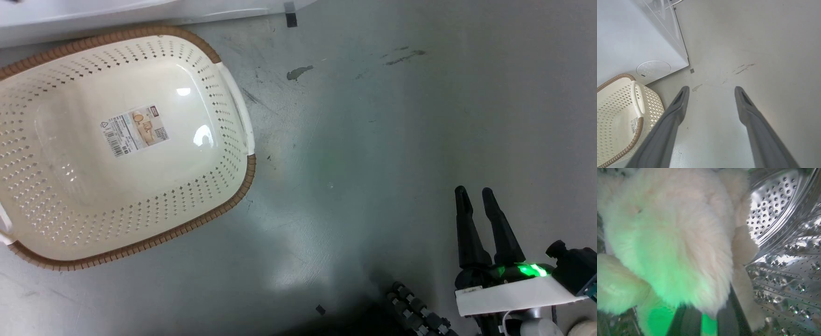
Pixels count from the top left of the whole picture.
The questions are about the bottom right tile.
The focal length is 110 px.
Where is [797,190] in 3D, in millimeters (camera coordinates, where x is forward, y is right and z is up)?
(248, 204, 143)

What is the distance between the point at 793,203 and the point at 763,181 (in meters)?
0.095

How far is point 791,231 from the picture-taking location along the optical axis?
276mm

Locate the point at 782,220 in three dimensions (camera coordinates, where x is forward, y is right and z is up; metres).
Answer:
(0.273, 0.183, 0.079)

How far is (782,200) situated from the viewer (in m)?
0.257

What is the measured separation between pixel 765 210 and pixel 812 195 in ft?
0.392

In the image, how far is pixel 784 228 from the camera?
0.277m

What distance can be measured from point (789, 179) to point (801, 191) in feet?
0.147

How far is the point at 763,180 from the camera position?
236mm

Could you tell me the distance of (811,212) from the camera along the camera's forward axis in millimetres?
255

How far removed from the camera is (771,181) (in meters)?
0.238

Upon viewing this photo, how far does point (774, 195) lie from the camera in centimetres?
25.1

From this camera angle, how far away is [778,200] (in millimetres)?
256

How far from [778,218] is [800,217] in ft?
0.189
